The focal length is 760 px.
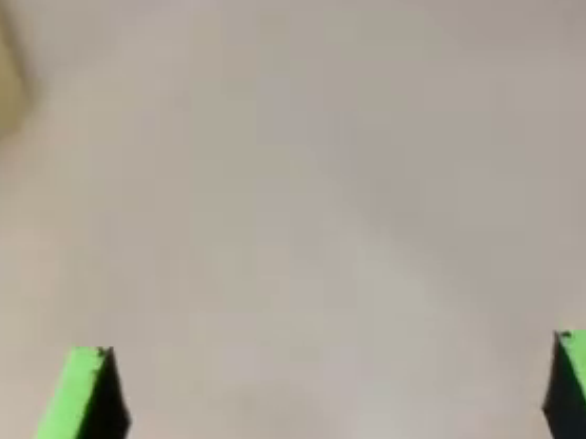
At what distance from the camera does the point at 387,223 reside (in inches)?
13.42

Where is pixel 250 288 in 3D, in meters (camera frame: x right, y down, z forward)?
(-0.019, 0.032, 0.346)

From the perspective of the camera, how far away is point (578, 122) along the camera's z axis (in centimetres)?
33.5

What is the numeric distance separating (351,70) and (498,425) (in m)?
0.182

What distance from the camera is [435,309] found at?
1.061 ft

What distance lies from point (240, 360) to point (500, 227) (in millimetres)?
129

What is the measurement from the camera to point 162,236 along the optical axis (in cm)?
36.5

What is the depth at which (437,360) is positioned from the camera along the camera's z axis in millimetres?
316

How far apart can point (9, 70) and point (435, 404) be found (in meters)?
0.284

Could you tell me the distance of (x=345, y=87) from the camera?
0.369m

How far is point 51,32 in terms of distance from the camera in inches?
16.81

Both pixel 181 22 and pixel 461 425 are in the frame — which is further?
pixel 181 22

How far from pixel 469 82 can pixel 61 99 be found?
0.719ft

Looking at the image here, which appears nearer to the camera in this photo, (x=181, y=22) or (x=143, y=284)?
(x=143, y=284)

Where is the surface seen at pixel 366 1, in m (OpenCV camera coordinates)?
(0.038, -0.112, 0.383)

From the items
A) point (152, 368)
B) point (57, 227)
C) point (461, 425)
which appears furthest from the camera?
point (57, 227)

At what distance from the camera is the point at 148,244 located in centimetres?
36.5

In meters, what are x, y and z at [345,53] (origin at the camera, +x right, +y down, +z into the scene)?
(0.026, -0.083, 0.376)

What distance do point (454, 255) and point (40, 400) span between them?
207 mm

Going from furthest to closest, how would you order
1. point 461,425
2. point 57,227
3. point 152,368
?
point 57,227 → point 152,368 → point 461,425

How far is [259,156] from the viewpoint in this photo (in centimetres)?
36.7

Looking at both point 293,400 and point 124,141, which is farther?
point 124,141

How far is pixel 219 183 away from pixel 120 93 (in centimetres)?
8.3
